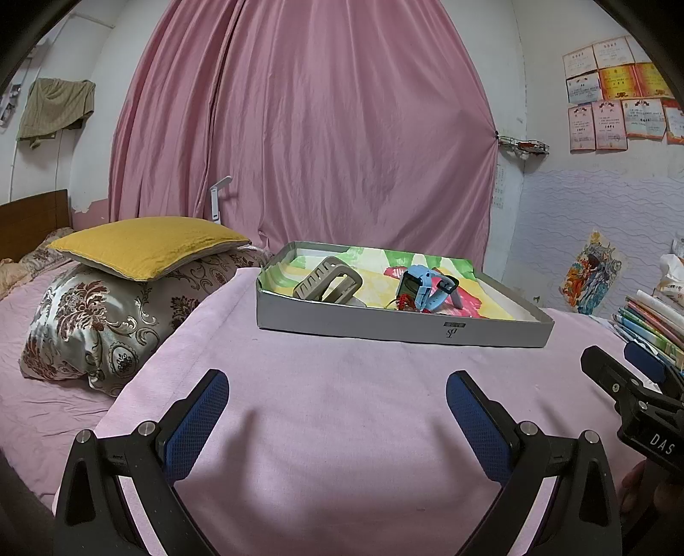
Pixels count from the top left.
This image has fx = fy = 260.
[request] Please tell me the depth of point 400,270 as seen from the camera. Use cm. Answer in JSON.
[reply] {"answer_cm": 43.7}
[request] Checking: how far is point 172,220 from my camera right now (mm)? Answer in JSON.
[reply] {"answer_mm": 641}
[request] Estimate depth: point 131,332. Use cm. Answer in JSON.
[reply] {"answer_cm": 37.7}
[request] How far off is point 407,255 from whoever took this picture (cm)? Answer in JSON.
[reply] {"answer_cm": 45.6}
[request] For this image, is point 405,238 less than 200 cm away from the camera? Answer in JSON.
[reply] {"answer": true}
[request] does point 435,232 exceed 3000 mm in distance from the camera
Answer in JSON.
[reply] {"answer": false}
